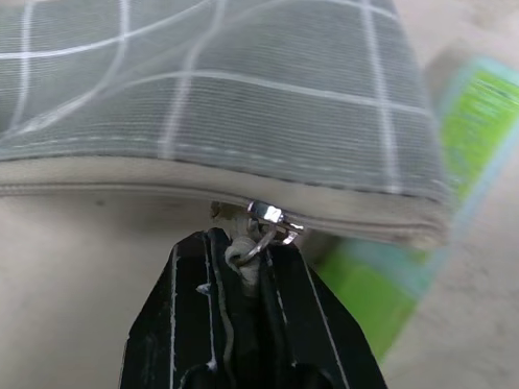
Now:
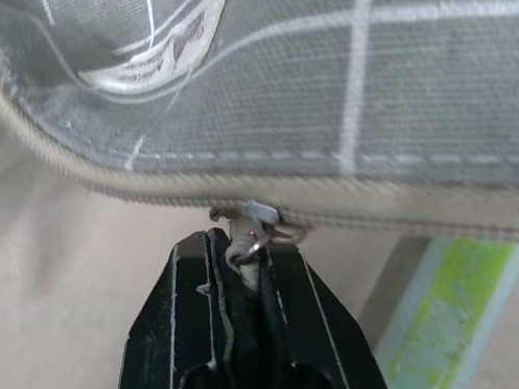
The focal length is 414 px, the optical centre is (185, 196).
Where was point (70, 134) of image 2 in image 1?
moved
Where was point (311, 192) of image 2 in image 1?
moved
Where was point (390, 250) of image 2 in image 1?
hidden
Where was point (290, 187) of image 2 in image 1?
moved
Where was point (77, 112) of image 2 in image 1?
moved
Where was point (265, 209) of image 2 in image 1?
moved
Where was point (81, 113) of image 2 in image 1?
moved
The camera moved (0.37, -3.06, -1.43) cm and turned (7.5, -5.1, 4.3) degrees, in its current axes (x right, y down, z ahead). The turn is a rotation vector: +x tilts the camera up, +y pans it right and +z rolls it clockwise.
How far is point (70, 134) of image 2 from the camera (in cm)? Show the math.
Match in image 1: it moved, so can't triangulate
Depth by eye ≈ 7.8 cm
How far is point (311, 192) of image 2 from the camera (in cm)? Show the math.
Match in image 1: it moved, so can't triangulate
Depth by eye ≈ 6.1 cm
